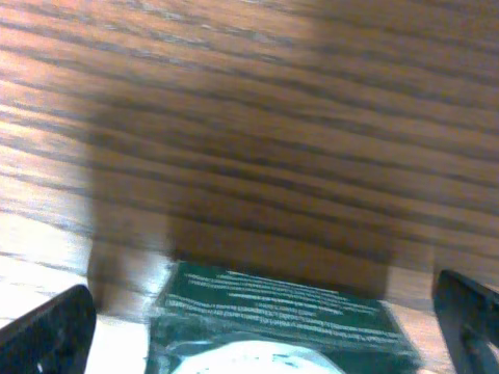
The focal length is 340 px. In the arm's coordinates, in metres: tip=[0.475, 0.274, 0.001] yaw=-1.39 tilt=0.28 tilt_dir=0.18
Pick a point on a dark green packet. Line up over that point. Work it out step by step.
Dark green packet: at (239, 322)
Going straight down, the gripper lands at: (255, 309)
Gap right in the picture ≈ -0.003 m
Gap up in the picture ≈ 0.007 m (measured parallel to the ground, though from here the point appears below the landing spot)
Picture right, in the arm's axes = (cos(yaw), sin(yaw)) = (cos(-1.39), sin(-1.39)) = (0.180, -0.984)
Picture up, in the arm's axes = (-sin(yaw), cos(yaw)) = (0.984, 0.180)
Move = gap right * picture right + gap up * picture up = -0.003 * (0.180, -0.984) + 0.007 * (0.984, 0.180) = (0.006, 0.004) m
Goal = tip + move = (0.475, 0.274) + (0.006, 0.004) = (0.481, 0.278) m
Distance to move = sqrt(0.006^2 + 0.004^2) = 0.007 m
Already lined up (within 0.02 m)? 0.007 < 0.02, so yes
